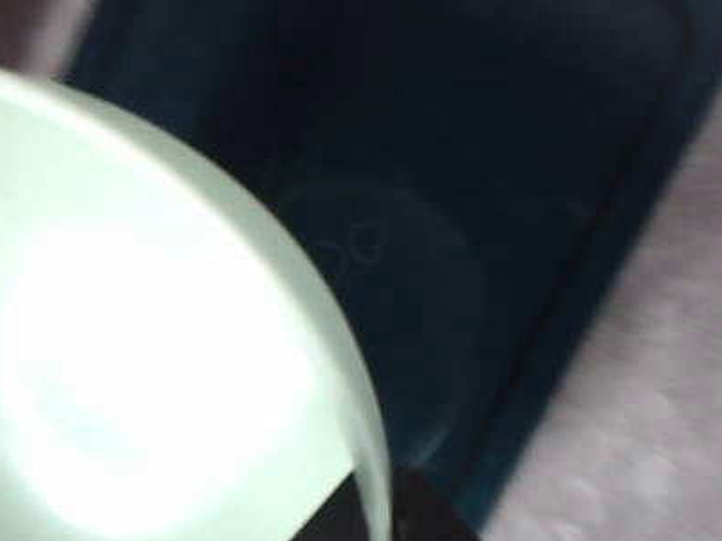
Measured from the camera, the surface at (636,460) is 205 millimetres away.
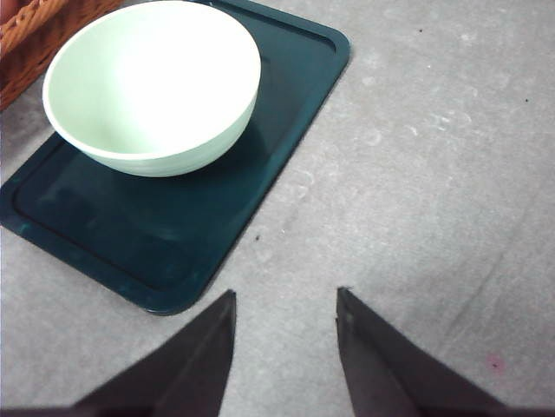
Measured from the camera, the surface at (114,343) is 229 millimetres away.
